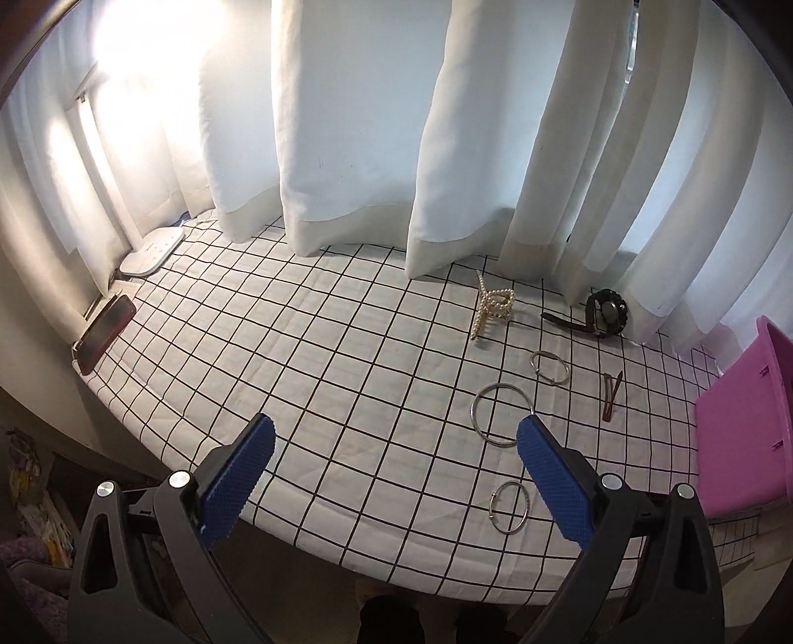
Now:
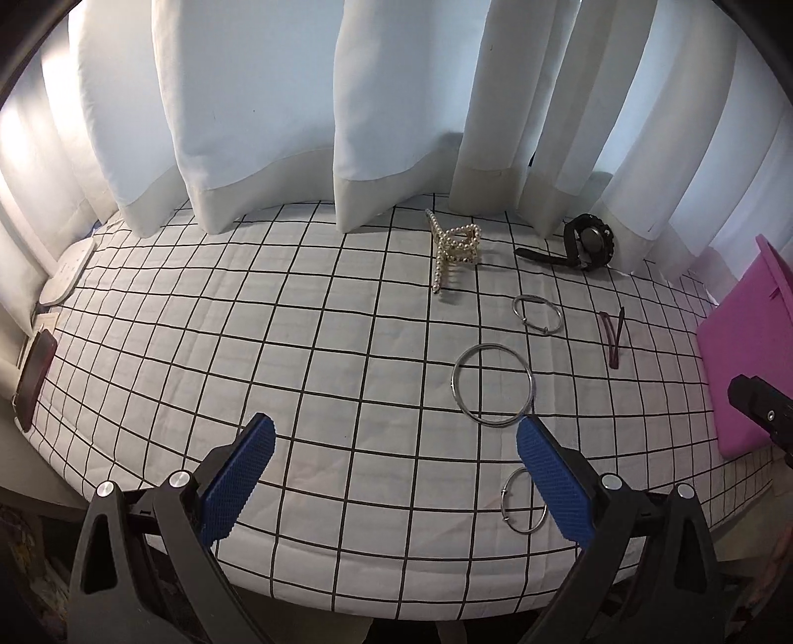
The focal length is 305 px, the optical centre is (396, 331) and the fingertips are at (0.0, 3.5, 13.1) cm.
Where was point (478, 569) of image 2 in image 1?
[461, 552]
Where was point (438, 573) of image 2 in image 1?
[430, 548]
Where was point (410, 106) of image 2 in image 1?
[475, 188]
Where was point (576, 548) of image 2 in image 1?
[549, 555]
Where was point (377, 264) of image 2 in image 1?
[432, 309]
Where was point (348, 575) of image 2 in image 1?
[361, 535]
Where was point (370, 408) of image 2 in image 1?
[407, 415]
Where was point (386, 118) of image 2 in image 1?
[456, 196]
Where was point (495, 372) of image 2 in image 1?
[505, 406]
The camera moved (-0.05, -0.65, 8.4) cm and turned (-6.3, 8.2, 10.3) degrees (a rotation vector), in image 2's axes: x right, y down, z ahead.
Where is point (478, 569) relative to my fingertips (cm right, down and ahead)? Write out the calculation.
In image 1: (461, 552)
Lens distortion: too large to triangulate
Depth ≈ 16.5 cm
Right of the camera ≈ 5.9 cm
Down from the camera ≈ 17.3 cm
From the fingertips = (right, down, depth) - fingertips = (5.9, 17.3, 16.5) - (0.0, 3.5, 13.1) = (5.9, 13.8, 3.4) cm
Would closing now pinch that exact spot? no
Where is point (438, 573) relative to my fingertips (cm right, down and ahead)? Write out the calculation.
In image 1: (430, 548)
Lens distortion: too large to triangulate
Depth ≈ 16.4 cm
Right of the camera ≈ 3.0 cm
Down from the camera ≈ 17.2 cm
From the fingertips = (right, down, depth) - fingertips = (3.0, 17.2, 16.4) - (0.0, 3.5, 13.1) = (3.0, 13.7, 3.3) cm
Would closing now pinch that exact spot? no
